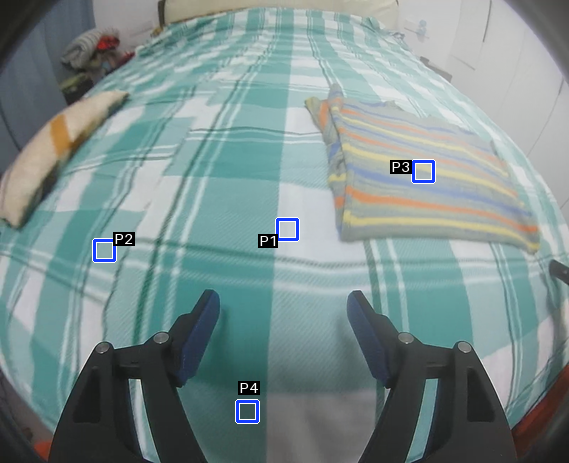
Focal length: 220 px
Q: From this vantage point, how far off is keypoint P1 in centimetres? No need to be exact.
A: Roughly 18cm.
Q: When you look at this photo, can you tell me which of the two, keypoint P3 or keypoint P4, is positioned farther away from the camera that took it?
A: Keypoint P3.
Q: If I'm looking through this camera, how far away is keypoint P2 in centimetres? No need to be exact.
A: Roughly 16cm.
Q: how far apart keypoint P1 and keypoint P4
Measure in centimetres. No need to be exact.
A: Roughly 14cm.
